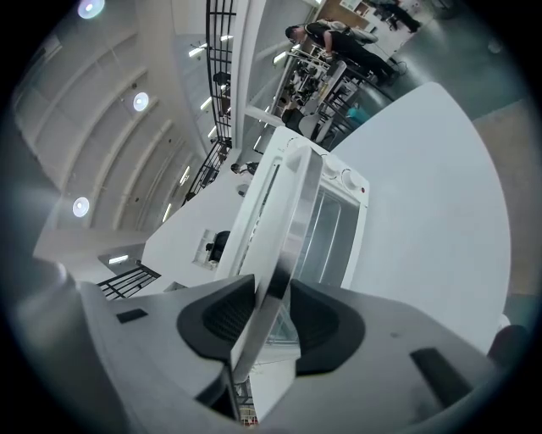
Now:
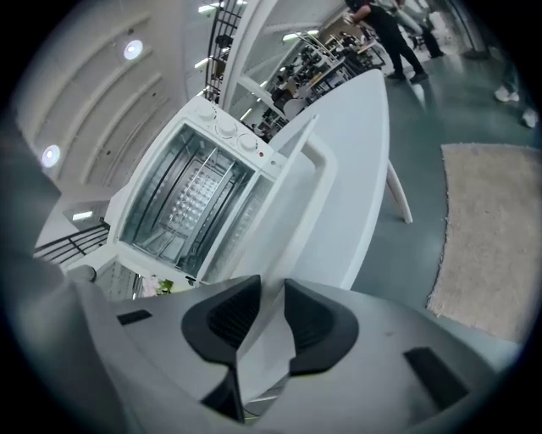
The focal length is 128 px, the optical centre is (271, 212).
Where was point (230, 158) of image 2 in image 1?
[333, 198]
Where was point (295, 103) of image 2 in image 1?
[308, 120]
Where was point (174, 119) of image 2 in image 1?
[265, 160]
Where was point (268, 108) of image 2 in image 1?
hidden
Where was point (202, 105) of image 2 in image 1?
[295, 139]
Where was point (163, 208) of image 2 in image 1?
hidden
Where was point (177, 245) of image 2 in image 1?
hidden
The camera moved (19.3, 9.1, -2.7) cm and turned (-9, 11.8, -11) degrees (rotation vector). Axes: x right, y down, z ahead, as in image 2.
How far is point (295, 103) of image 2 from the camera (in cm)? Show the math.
Match in image 1: (308, 120)
Lens distortion: too large to triangulate
Depth ≈ 180.3 cm
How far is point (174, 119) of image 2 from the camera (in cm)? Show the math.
Match in image 1: (265, 160)
Lens distortion: too large to triangulate
Depth ≈ 21.4 cm
